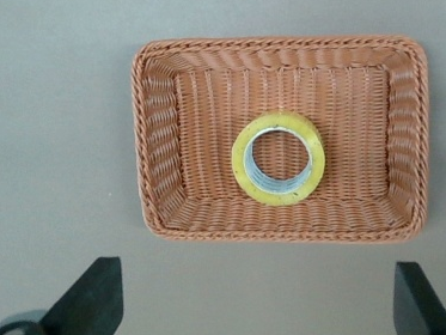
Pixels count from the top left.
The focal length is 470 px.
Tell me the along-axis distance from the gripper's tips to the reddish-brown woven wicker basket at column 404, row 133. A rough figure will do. The forward distance from the fingertips along the gripper's axis to the reddish-brown woven wicker basket at column 404, row 133 is 40 centimetres.
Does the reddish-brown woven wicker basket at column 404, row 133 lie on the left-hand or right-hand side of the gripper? Relative to the gripper, the reddish-brown woven wicker basket at column 404, row 133 is on the right.
